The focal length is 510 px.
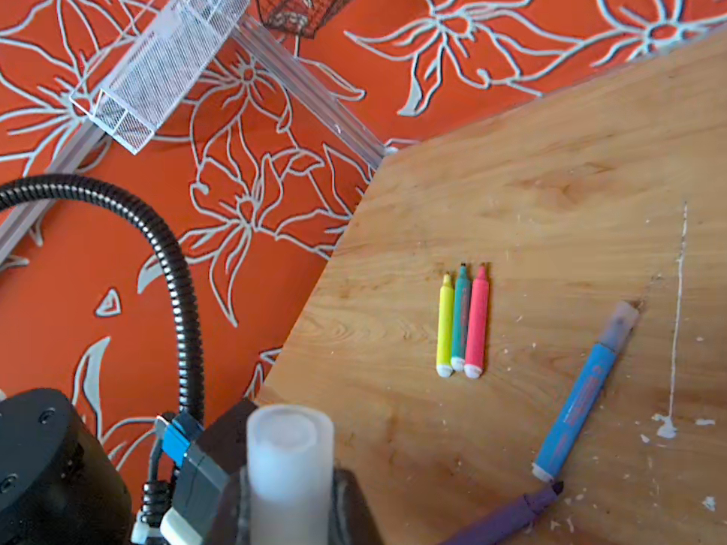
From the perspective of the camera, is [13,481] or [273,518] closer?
[273,518]

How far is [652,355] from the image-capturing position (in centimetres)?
38.6

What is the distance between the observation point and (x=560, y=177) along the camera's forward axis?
55.3 centimetres

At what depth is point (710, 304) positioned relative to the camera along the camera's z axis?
1.236 feet

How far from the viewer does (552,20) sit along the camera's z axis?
1.972 ft

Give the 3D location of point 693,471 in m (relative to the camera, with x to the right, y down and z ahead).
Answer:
(0.184, 0.103, 0.334)

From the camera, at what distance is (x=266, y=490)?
8.1 centimetres

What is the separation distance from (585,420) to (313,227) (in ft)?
1.973

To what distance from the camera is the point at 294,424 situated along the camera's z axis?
0.088 meters

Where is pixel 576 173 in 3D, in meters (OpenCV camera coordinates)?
(0.211, -0.098, 0.540)

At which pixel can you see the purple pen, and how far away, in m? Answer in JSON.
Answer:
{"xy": [489, 530], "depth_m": 0.391}

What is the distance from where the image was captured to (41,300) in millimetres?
662

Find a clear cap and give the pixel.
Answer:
(286, 522)

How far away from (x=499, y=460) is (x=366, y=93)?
2.011ft

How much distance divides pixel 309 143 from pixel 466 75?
12.35 inches

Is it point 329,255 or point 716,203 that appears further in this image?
point 329,255

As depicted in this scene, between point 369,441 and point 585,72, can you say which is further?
point 585,72

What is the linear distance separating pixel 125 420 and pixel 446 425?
492 mm

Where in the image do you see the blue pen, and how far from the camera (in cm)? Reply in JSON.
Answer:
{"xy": [583, 397], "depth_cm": 39.1}

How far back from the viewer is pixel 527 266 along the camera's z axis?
0.516 metres
